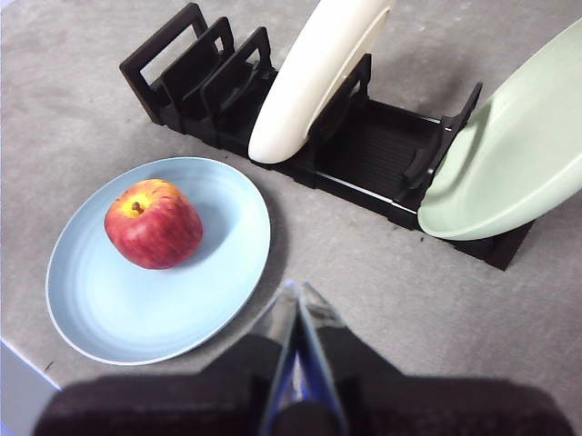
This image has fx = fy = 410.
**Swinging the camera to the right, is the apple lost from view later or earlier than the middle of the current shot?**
Earlier.

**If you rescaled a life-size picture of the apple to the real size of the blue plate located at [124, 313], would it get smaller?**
No.

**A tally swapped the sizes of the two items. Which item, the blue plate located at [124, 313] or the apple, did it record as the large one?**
The apple.

